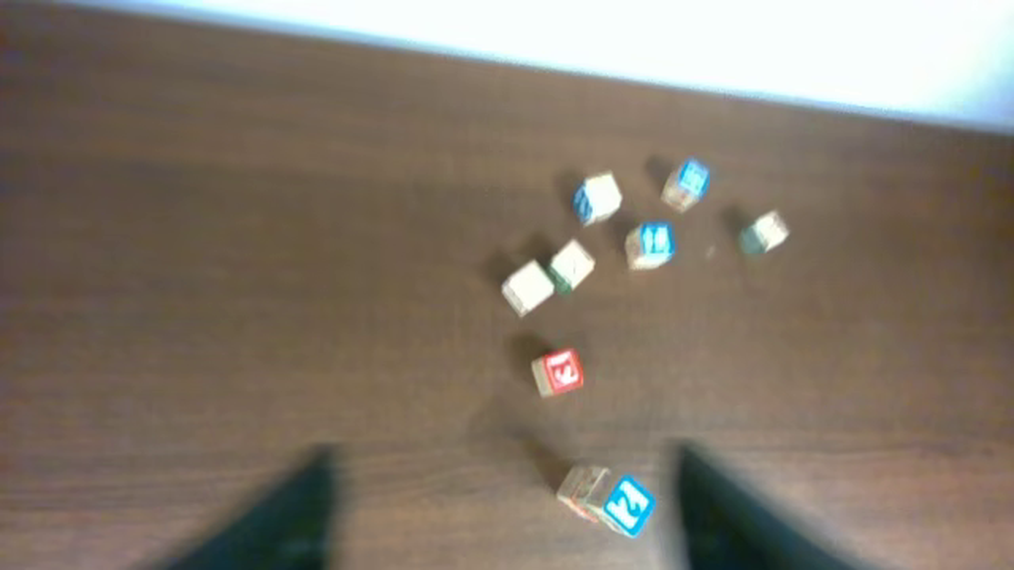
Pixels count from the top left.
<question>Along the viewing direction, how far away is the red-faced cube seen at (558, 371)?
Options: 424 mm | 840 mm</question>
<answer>424 mm</answer>
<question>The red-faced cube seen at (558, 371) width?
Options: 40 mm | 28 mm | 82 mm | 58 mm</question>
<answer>40 mm</answer>
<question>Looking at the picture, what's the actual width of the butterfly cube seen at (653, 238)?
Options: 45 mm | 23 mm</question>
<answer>45 mm</answer>
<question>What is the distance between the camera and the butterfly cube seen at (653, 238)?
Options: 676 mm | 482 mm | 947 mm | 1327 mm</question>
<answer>482 mm</answer>
